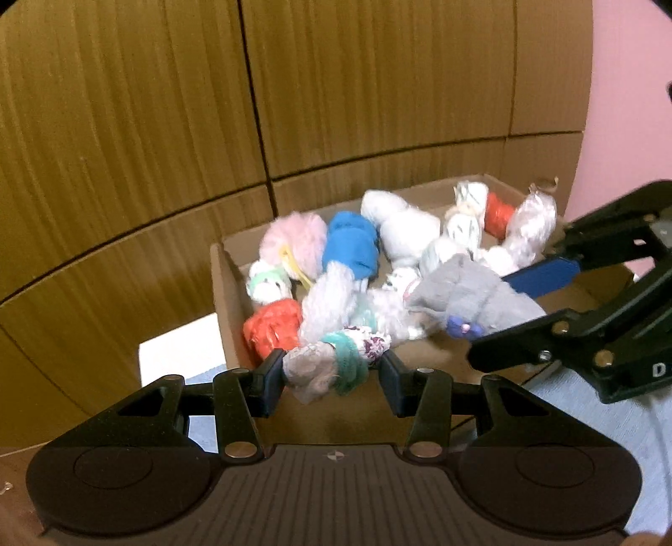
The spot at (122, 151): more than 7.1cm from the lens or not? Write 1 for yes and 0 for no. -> 1
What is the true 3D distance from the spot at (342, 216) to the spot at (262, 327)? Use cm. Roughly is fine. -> About 11cm
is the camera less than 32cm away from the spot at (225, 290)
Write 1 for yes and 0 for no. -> 1
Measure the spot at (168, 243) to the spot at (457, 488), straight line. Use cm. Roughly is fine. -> About 26cm
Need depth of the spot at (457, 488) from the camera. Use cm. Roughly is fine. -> About 4cm
